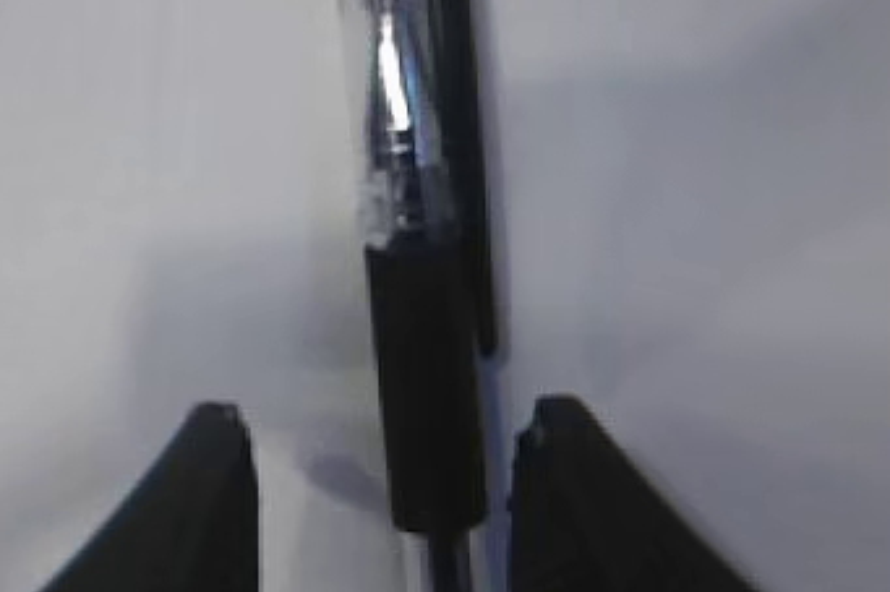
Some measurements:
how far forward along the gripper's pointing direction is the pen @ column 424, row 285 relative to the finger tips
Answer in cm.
Approx. 1.6 centimeters
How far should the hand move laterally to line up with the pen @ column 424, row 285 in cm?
Right by 0.5 centimeters
